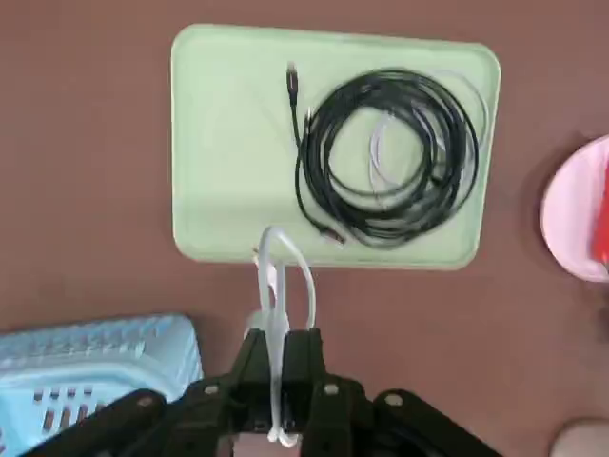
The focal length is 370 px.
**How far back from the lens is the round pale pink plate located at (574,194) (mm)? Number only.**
460

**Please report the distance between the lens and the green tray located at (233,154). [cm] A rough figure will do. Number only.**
44

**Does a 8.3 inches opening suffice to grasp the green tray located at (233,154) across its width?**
no

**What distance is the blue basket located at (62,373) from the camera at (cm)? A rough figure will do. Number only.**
29

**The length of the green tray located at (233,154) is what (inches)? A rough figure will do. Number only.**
15

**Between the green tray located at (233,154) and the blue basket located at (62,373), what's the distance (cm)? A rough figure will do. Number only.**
27

